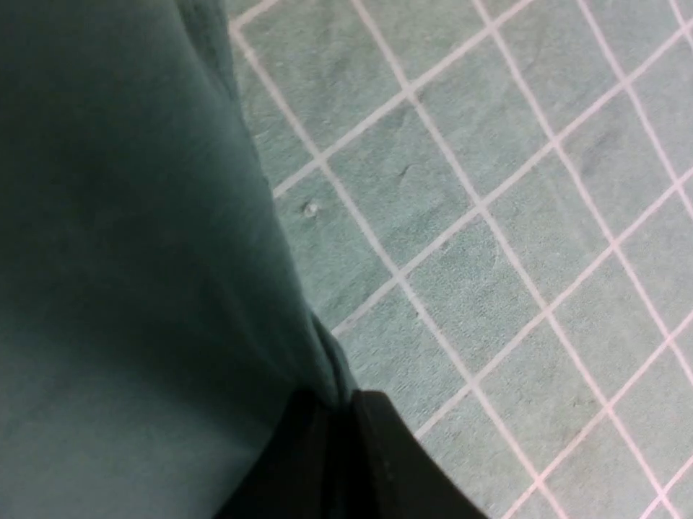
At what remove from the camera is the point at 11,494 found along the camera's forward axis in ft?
0.572

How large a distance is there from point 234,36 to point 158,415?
0.112 metres

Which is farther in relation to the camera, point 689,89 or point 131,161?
point 689,89

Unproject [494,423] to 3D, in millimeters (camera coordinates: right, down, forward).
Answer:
(51, 57, 229)

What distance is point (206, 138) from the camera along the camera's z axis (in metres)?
0.182

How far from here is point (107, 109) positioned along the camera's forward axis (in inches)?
6.82

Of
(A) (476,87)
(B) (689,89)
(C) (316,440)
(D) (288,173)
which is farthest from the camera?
(B) (689,89)

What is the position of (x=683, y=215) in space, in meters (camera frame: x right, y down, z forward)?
(0.130, -0.017, 0.262)

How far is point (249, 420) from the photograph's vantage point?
0.192 metres

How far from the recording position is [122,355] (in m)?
0.183

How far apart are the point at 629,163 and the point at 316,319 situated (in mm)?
137

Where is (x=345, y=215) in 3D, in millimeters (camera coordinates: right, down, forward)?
(0, -14, 205)

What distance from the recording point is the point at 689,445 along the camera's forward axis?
0.266m

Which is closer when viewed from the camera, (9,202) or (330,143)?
(9,202)

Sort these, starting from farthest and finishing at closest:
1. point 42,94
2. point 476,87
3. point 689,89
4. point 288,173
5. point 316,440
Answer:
1. point 689,89
2. point 476,87
3. point 288,173
4. point 42,94
5. point 316,440

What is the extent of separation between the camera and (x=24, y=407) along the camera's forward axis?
17.4cm

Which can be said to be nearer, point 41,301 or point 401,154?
point 41,301

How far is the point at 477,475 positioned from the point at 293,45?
0.154 m

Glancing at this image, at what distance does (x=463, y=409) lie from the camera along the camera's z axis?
0.734ft

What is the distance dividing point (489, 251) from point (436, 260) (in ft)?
0.068

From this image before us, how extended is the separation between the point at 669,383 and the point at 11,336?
0.234 meters

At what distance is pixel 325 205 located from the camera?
202 millimetres
